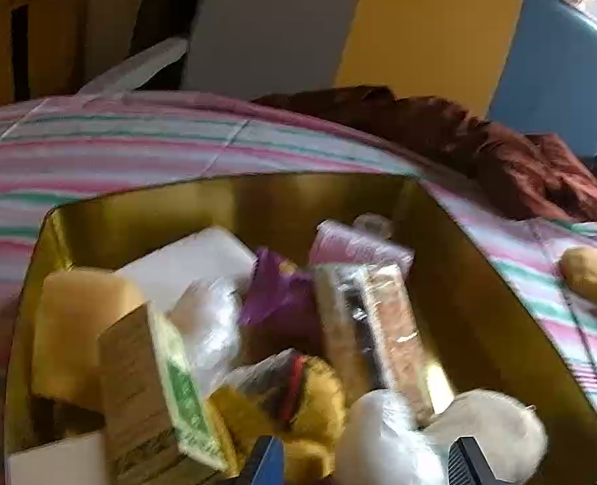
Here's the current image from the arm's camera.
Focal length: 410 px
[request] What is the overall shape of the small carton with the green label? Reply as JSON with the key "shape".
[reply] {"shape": "rectangular box"}
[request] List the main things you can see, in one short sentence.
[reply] There is a gold container holding a small carton, a purple wrapper, clear-wrapped items and other small objects, on a striped cloth with dark reddish-brown fabric behind it.
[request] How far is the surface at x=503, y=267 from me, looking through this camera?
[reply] 337 millimeters.
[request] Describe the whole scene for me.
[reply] A shiny gold container full of assorted small items sits on a striped cloth. Dark reddish-brown fabric lies crumpled behind it, and grey, yellow and blue panels show in the background. The tips of a gripper are just visible at the bottom edge.
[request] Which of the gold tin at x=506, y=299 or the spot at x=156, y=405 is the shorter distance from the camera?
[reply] The spot at x=156, y=405.
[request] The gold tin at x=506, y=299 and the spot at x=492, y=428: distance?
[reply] 103 millimeters.
